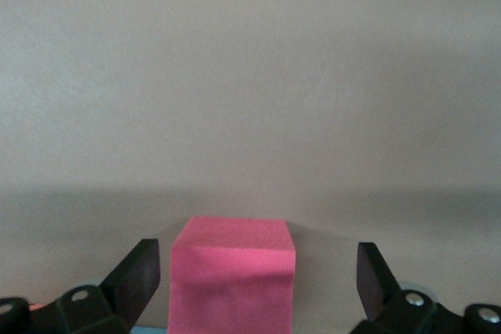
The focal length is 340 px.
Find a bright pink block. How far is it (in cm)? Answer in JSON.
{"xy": [231, 263], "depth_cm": 15.5}
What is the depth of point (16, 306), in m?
0.096
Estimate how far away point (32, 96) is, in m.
0.206
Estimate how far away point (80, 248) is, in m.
0.206
